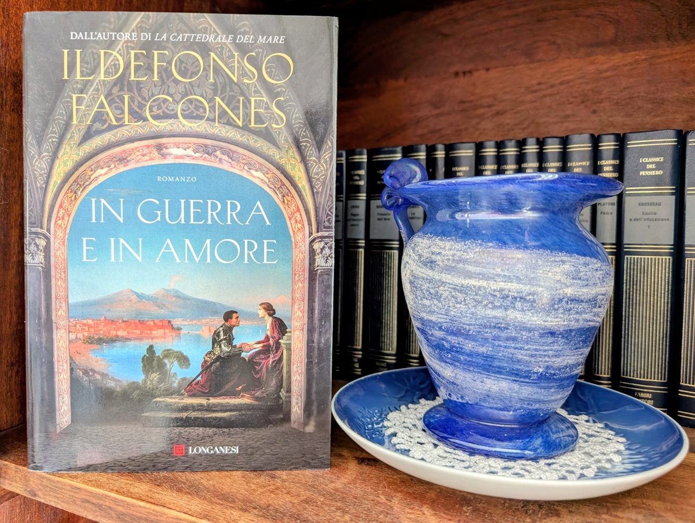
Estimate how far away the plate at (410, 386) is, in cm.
27.3
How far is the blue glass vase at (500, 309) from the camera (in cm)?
27.7
